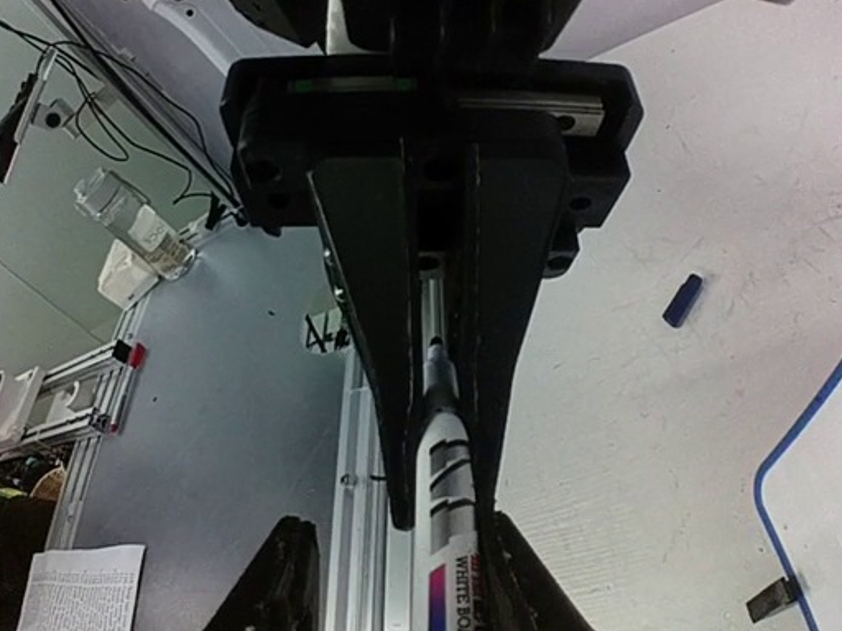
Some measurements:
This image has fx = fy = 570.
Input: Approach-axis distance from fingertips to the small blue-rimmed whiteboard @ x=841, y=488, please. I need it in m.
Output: Approximately 0.054 meters.
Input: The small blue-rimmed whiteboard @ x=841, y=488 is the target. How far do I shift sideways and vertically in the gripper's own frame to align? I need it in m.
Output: Right: 0.197 meters, down: 0.085 meters.
